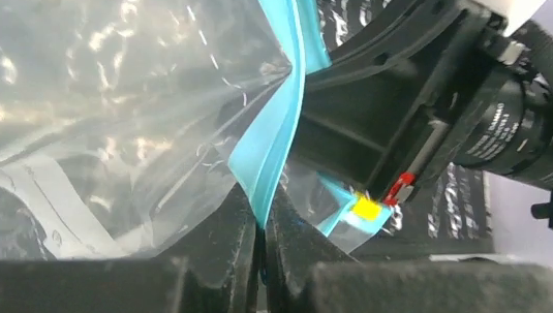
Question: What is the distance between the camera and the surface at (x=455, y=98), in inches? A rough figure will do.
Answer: 8 inches

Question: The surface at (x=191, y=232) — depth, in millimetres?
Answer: 94 millimetres

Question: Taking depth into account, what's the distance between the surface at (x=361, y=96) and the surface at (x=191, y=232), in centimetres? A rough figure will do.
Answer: 14 centimetres

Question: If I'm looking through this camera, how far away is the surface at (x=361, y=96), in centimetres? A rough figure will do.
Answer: 21 centimetres

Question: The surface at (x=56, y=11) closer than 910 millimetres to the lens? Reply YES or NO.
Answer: YES

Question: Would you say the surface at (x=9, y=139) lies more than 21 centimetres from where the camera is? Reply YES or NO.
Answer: YES

